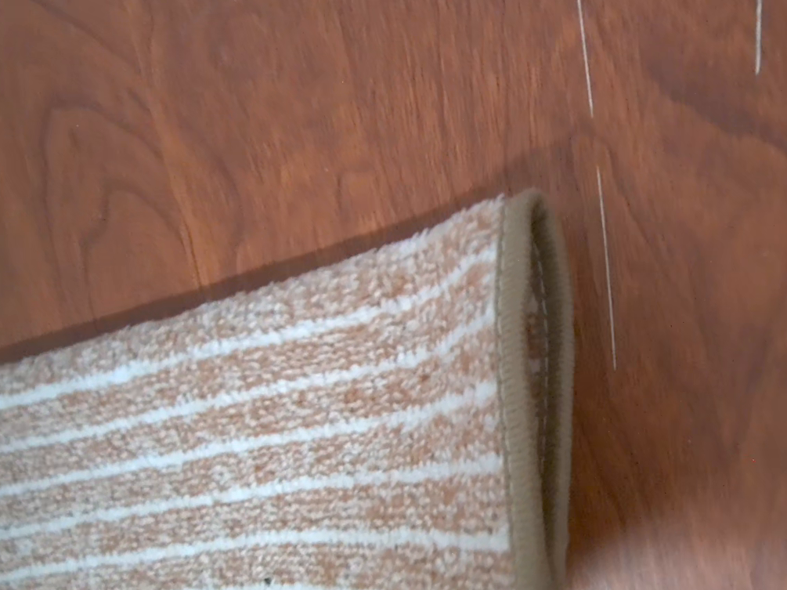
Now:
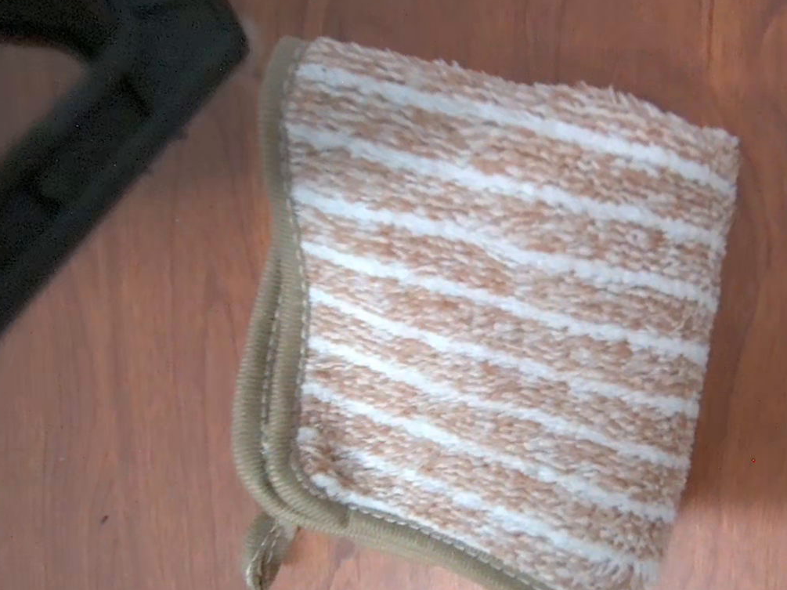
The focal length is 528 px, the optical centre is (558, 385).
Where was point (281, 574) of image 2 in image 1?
out of view
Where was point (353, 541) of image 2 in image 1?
out of view
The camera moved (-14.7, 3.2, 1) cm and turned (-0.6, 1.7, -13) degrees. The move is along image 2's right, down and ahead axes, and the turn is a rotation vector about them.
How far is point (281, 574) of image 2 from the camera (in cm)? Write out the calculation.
Same point in image 1: out of view, so can't triangulate
Depth by eye: about 18.8 cm
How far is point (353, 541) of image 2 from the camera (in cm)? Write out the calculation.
Same point in image 1: out of view, so can't triangulate
Depth by eye: about 17.7 cm
